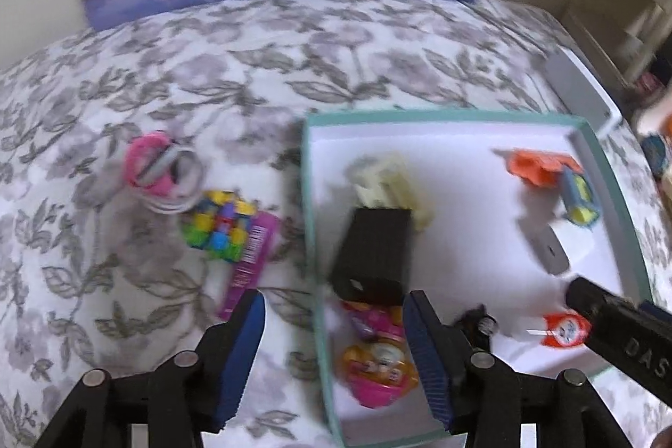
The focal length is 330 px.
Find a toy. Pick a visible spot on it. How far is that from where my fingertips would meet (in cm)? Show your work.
Where the fingertips would meet: at (329, 294), depth ≈ 13.1 cm
Toy: at (219, 225), depth ≈ 20.1 cm
Forward = object depth - fingertip depth = 20.1 - 13.1 = 7.0 cm
Right of the fingertips ≈ -7.0 cm
Down from the fingertips ≈ -2.4 cm
Straight-line distance = √(forward² + right² + down²) = √(7.0² + (-7.0)² + (-2.4)²) = 10.2 cm
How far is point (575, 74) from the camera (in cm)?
27.7
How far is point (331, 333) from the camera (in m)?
0.20
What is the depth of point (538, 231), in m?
0.22
